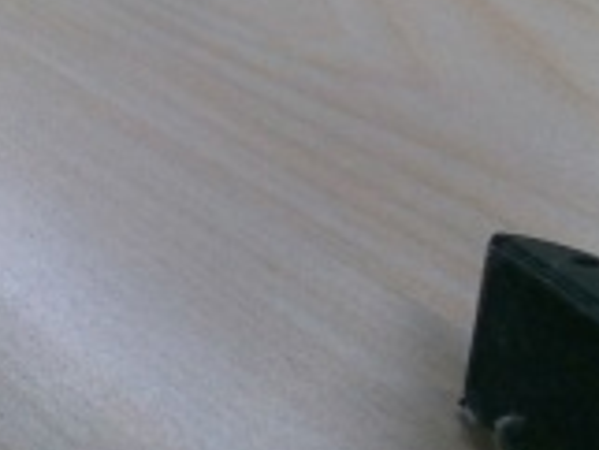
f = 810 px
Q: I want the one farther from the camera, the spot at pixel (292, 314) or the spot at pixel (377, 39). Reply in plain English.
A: The spot at pixel (377, 39), it's more distant.
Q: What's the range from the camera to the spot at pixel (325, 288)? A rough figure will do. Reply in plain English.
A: 115 mm from the camera.
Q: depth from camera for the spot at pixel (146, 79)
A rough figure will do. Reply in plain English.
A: The camera is 128 mm from the spot at pixel (146, 79).
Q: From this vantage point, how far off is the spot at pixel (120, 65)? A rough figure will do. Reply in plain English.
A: Close to 128 mm.
